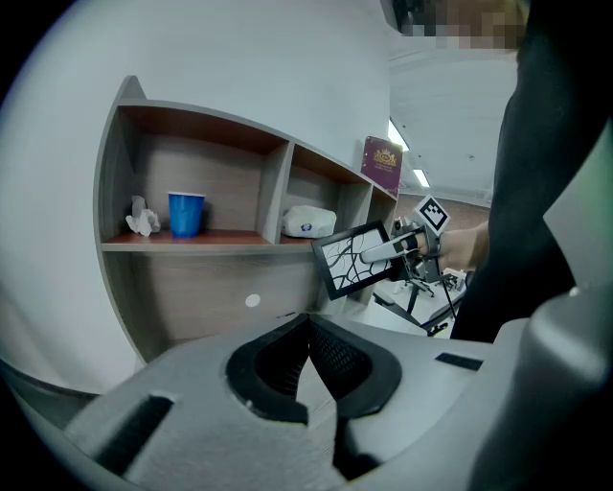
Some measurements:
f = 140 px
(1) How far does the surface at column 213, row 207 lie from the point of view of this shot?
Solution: I'd estimate 31.1 centimeters.
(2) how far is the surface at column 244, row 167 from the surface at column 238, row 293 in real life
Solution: Around 36.3 centimeters, point to point.
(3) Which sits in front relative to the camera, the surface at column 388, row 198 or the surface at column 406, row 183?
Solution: The surface at column 388, row 198 is closer to the camera.
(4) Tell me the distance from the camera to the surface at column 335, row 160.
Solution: Estimated at 31.8 centimeters.
